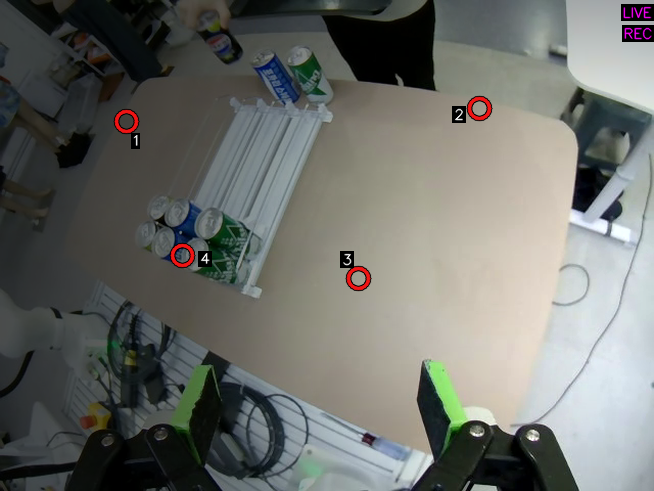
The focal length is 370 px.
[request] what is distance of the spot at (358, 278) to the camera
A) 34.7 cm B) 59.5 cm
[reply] B
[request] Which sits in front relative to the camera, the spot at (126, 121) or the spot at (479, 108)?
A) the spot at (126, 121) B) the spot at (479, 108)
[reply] B
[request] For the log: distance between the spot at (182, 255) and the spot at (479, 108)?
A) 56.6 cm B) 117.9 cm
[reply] A
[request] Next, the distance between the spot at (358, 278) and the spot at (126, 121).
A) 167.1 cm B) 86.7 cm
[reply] B
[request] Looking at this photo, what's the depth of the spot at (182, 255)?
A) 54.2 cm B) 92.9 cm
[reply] A
